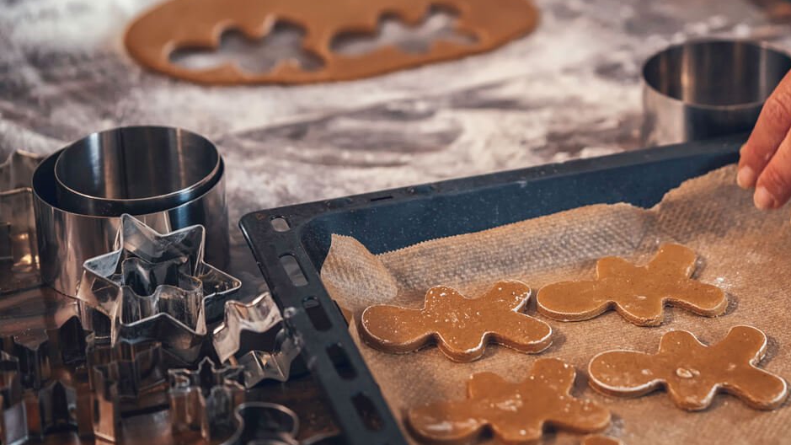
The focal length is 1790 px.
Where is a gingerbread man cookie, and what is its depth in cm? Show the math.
Pixel: (692, 371)
Opposite edges: (587, 369), (788, 386)
Apparent size = √((788 - 587)² + (386 - 369)²) = 202 px
Real size ≈ 9.1 cm
Depth = focal length × real size / apparent size = 1790 × 9.1 / 202 = 80.6 cm
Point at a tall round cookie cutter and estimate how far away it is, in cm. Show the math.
Pixel: (101, 229)
Opposite edges: (38, 229), (224, 187)
Apparent size = √((224 - 38)² + (229 - 187)²) = 191 px
Real size ≈ 9.2 cm
Depth = focal length × real size / apparent size = 1790 × 9.2 / 191 = 86.2 cm
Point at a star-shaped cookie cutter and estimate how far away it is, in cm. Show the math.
Pixel: (153, 287)
Opposite edges: (79, 283), (236, 290)
Apparent size = √((236 - 79)² + (290 - 283)²) = 157 px
Real size ≈ 7.3 cm
Depth = focal length × real size / apparent size = 1790 × 7.3 / 157 = 83.2 cm
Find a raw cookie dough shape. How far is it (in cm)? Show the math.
Pixel: (330, 19)
Opposite edges: (125, 35), (533, 7)
Apparent size = √((533 - 125)² + (35 - 7)²) = 409 px
Real size ≈ 27.7 cm
Depth = focal length × real size / apparent size = 1790 × 27.7 / 409 = 121.2 cm
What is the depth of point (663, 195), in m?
0.93
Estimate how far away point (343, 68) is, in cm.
113.6
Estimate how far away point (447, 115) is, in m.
1.08
